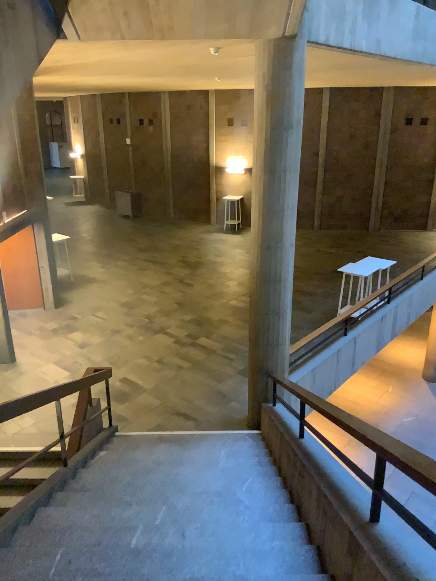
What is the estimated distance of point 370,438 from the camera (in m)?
2.06

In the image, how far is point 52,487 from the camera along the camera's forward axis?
3893 millimetres

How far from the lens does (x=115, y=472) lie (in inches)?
177

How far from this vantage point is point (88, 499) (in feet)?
12.3

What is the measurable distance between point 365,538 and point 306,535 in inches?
44.1

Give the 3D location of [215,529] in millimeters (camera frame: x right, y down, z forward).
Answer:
(-9, 1586, 3117)

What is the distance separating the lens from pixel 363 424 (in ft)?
7.31

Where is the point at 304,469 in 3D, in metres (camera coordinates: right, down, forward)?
(0.61, 1.30, 3.37)

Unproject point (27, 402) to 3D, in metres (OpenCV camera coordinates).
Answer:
(-1.38, 0.85, 3.49)

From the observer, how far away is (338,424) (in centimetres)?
247

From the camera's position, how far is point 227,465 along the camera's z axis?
187 inches

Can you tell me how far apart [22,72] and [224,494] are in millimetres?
3761

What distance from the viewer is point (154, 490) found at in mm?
3959

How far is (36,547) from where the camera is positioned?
291 centimetres
